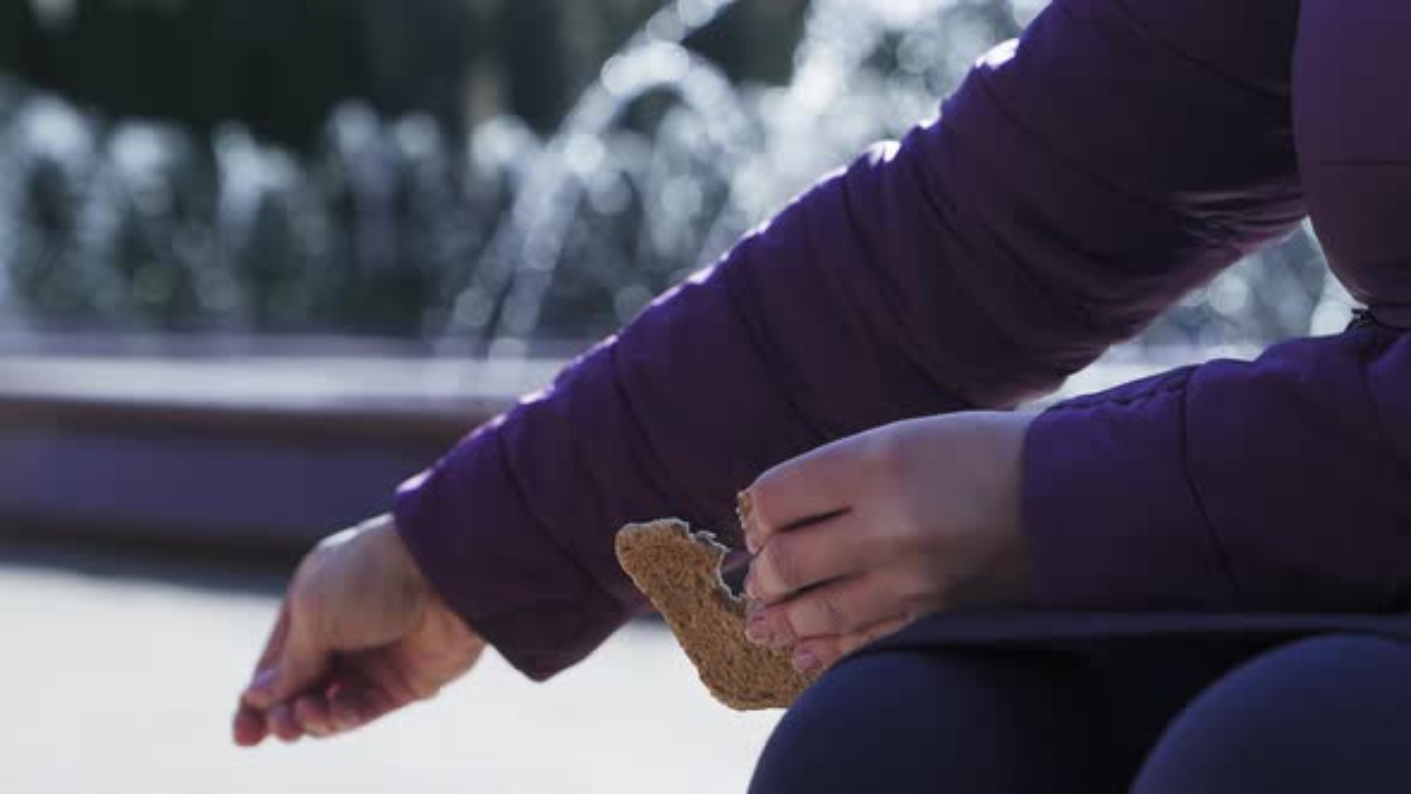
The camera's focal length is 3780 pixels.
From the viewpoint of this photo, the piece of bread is 1.64 m away.
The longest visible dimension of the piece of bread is 0.10 m.
